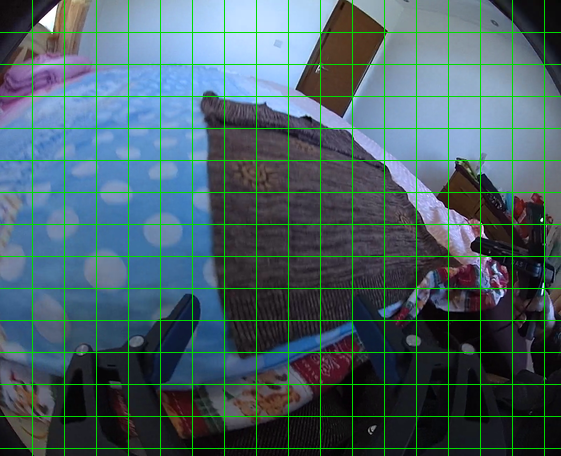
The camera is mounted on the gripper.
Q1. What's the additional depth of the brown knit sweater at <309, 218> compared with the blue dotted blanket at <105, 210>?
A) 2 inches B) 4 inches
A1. B

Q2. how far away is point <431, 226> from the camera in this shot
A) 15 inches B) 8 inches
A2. A

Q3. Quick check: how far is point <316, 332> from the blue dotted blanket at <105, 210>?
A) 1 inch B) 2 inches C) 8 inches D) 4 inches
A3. C

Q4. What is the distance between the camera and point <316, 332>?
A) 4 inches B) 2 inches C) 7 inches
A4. C

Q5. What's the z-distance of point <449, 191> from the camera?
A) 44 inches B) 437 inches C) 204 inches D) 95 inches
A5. A

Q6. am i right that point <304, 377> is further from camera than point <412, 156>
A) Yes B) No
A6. B

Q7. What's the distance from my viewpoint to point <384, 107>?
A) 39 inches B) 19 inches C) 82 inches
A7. C

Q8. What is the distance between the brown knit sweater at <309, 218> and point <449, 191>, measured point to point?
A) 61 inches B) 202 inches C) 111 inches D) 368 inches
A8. A

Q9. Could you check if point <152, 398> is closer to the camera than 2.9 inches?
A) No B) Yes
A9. B

